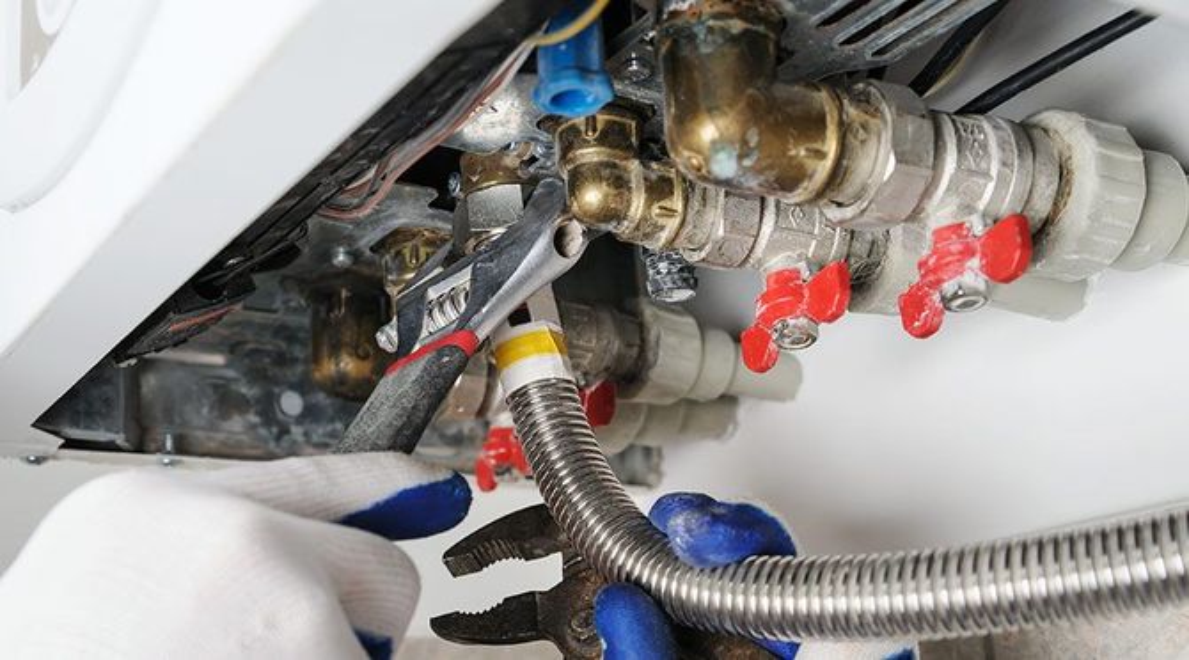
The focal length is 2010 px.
<question>What's the depth of the brass pipe at (620,180) in this frame?
A. 555 mm
B. 317 mm
C. 1695 mm
D. 970 mm</question>
<answer>A. 555 mm</answer>
<question>What is the depth value of the yellow label at (529,346)?
A. 623 mm
B. 348 mm
C. 1115 mm</question>
<answer>A. 623 mm</answer>
<question>Say how far the brass pipe at (620,180) is from the pipe nut at (881,157).
A. 171 mm
B. 79 mm
C. 368 mm</question>
<answer>B. 79 mm</answer>
